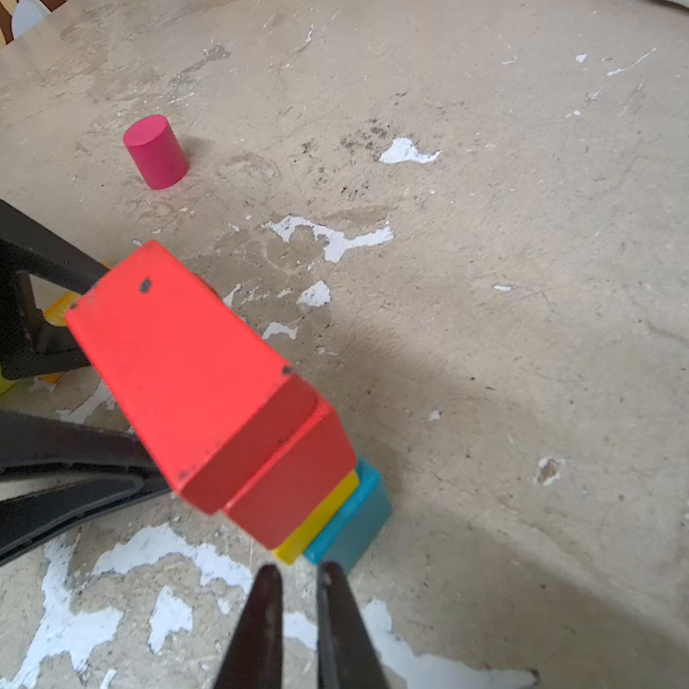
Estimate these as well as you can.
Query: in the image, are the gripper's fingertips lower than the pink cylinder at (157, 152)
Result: yes
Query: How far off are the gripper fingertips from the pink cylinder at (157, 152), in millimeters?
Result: 254 millimeters
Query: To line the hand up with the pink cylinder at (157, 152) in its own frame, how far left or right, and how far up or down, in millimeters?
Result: 79 millimeters left; 39 millimeters up
